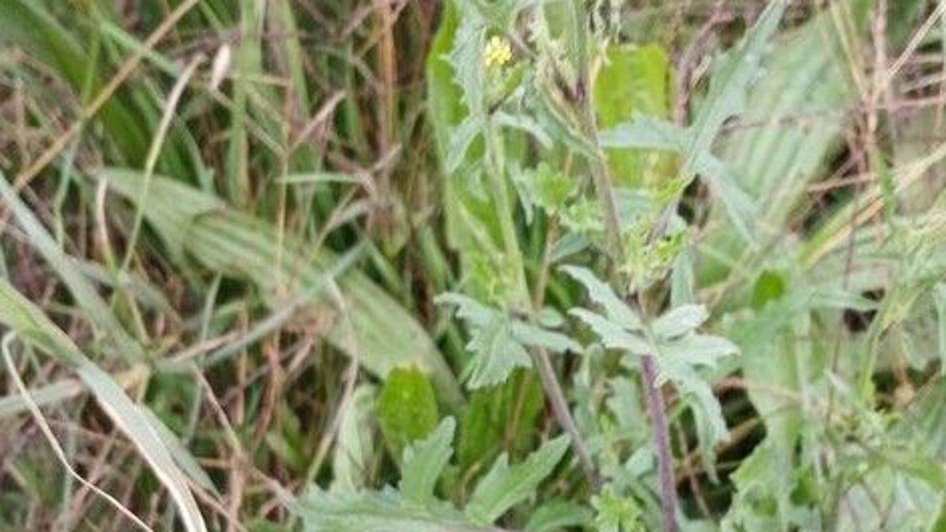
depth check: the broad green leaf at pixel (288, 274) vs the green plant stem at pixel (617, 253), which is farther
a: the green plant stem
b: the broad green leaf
b
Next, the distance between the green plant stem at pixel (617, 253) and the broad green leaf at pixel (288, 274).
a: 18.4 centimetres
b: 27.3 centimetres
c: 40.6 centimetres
a
